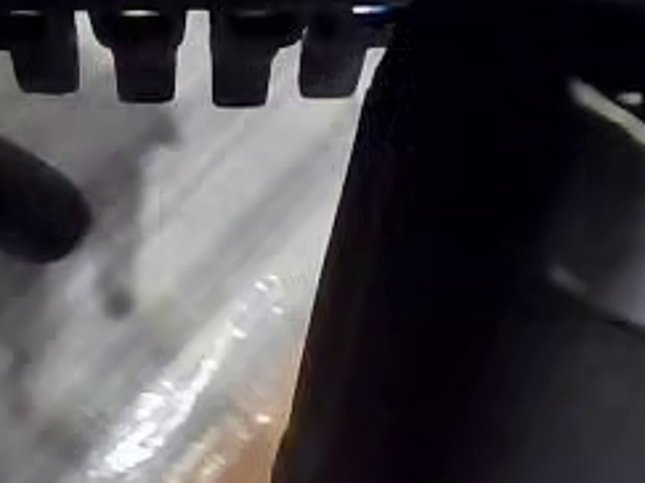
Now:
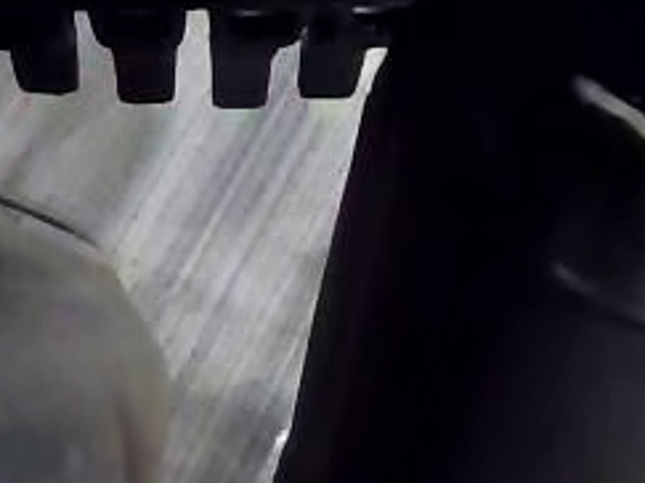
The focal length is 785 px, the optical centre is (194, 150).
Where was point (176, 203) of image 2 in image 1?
hidden
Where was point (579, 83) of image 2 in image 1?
on the gripper
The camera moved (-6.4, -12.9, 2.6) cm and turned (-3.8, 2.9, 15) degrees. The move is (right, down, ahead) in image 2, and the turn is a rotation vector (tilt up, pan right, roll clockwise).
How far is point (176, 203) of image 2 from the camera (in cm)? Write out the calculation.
In image 1: hidden, so can't triangulate
Depth by eye ≈ 57.1 cm
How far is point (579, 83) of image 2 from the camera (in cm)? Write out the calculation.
In image 1: it moves with the camera, so can't triangulate
Depth by eye ≈ 4.5 cm
